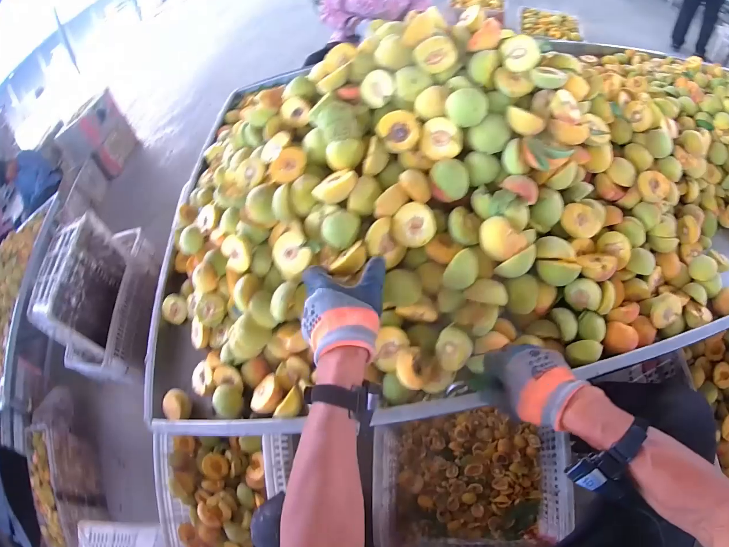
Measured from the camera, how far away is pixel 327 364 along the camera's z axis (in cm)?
38.7

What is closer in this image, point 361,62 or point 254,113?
point 361,62

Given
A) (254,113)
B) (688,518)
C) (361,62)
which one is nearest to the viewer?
(688,518)

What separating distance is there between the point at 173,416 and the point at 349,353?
429mm

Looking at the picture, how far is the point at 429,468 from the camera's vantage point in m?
0.691

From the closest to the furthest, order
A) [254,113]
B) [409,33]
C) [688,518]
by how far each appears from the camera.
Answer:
[688,518] < [409,33] < [254,113]

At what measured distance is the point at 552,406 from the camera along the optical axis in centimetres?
32.8

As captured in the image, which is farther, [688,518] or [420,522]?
[420,522]

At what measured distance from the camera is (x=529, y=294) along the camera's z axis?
472 mm

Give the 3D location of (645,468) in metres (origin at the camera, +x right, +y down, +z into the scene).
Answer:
(0.269, 0.210, 0.237)

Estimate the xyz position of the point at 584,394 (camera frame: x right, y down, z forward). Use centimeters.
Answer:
(23.2, 13.6, 31.5)

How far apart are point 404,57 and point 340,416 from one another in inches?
19.64

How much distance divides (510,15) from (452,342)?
1933 millimetres

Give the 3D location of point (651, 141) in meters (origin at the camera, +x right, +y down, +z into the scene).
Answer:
(0.540, -0.270, 0.488)

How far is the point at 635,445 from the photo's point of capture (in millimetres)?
251

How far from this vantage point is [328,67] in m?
0.564

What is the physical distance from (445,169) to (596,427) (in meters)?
0.392

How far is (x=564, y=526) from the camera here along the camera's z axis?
17.37 inches

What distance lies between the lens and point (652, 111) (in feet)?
1.533

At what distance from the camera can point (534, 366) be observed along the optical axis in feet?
1.222

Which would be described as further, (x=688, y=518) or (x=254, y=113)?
(x=254, y=113)

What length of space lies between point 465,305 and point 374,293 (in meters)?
0.161

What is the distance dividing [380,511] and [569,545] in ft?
1.054
